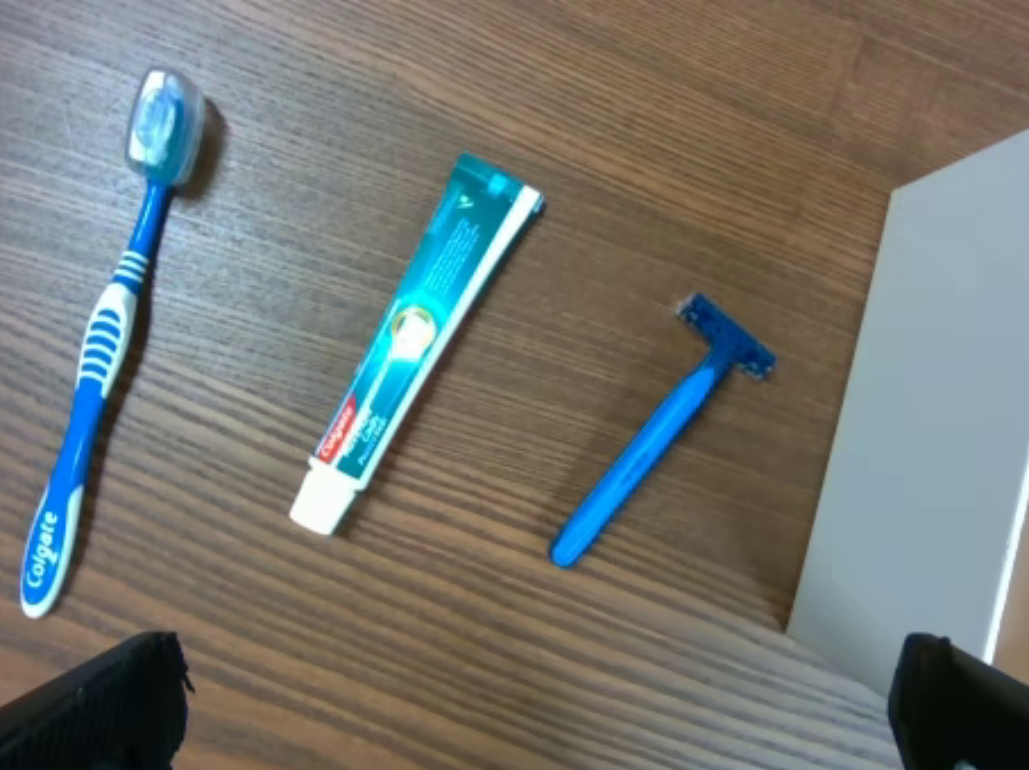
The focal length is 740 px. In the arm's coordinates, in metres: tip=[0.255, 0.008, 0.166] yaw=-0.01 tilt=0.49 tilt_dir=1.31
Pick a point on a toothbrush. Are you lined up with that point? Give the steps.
Toothbrush: at (166, 121)
Spot straight below the gripper: (474, 509)
Error right in the image ≈ -0.101 m
Error up in the image ≈ 0.128 m
Image right, in the arm's axes = (cos(yaw), sin(yaw)) = (cos(-0.01), sin(-0.01)) = (1.000, -0.010)
Image up, in the arm's axes = (-sin(yaw), cos(yaw)) = (0.010, 1.000)
Move = error right × image right + error up × image up = -0.101 × (1.000, -0.010) + 0.128 × (0.010, 1.000) = (-0.100, 0.129) m
Goal = tip + move = (0.255, 0.008) + (-0.100, 0.129) = (0.155, 0.137) m
Distance to move = √((-0.100)² + 0.129²) = 0.163 m
Lined up (within 0.02 m)? 0.163 ≥ 0.02, so no
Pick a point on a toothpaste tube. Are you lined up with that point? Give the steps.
Toothpaste tube: at (488, 207)
Spot straight below the gripper: (474, 509)
Error right in the image ≈ 0.003 m
Error up in the image ≈ 0.109 m
Image right, in the arm's axes = (cos(yaw), sin(yaw)) = (cos(-0.01), sin(-0.01)) = (1.000, -0.010)
Image up, in the arm's axes = (-sin(yaw), cos(yaw)) = (0.010, 1.000)
Move = error right × image right + error up × image up = 0.003 × (1.000, -0.010) + 0.109 × (0.010, 1.000) = (0.004, 0.109) m
Goal = tip + move = (0.255, 0.008) + (0.004, 0.109) = (0.259, 0.117) m
Distance to move = √(0.004² + 0.109²) = 0.109 m
Lined up (within 0.02 m)? 0.109 ≥ 0.02, so no
